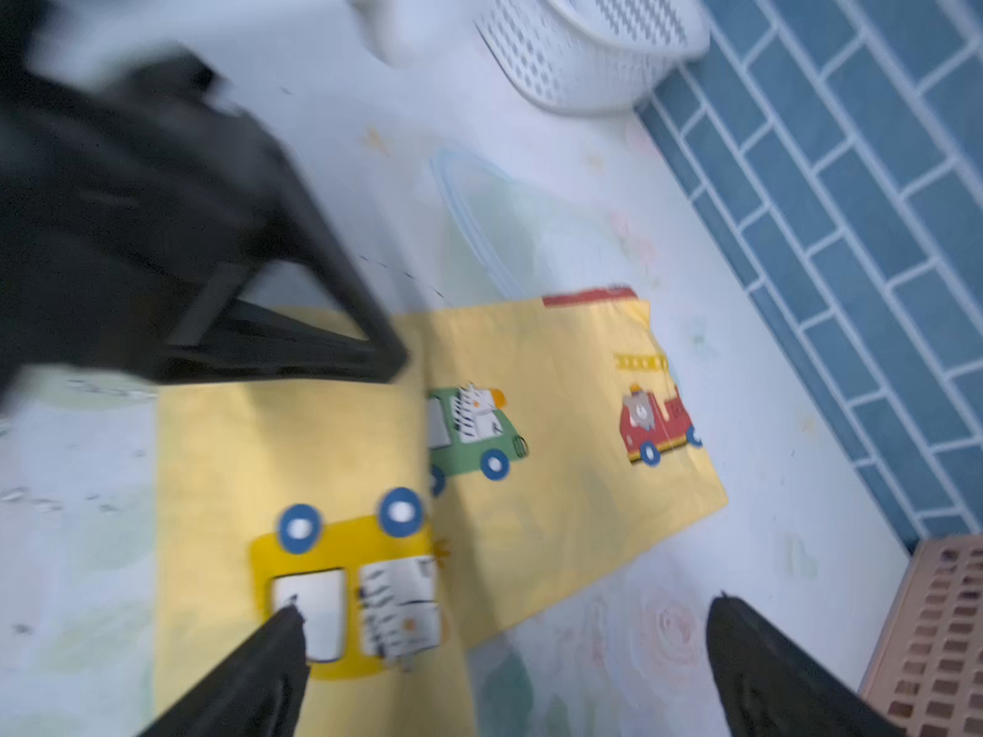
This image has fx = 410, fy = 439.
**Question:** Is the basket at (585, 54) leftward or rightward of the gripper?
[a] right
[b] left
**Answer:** a

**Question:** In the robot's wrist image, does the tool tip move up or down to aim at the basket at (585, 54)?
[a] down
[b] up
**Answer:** b

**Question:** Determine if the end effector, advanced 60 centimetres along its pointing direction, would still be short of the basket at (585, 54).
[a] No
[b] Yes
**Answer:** a

